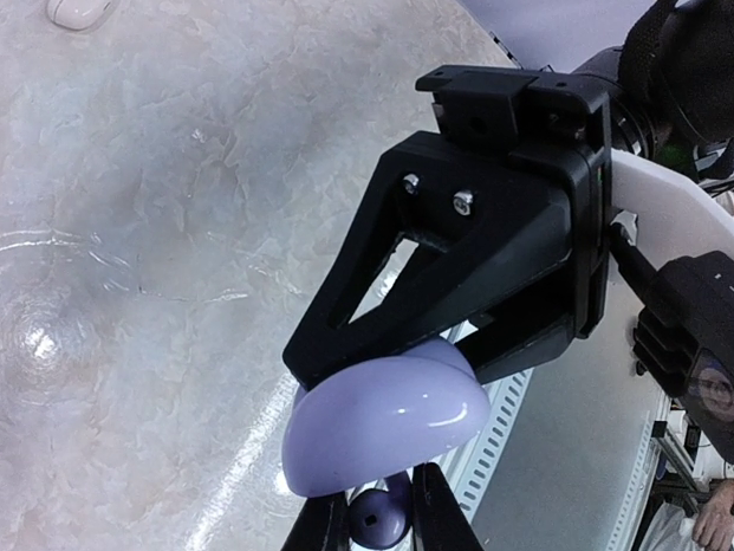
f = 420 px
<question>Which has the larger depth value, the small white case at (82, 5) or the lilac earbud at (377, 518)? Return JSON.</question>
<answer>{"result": "small white case"}</answer>
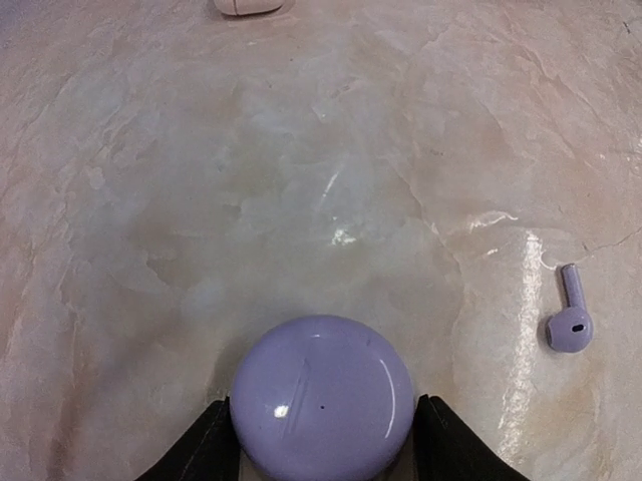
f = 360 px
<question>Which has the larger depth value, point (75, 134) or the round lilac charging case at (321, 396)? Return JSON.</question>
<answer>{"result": "point (75, 134)"}</answer>
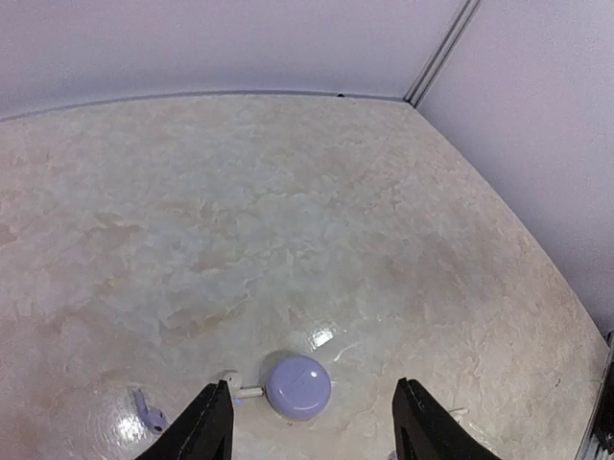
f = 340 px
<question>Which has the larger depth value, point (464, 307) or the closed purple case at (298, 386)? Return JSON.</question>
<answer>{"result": "point (464, 307)"}</answer>
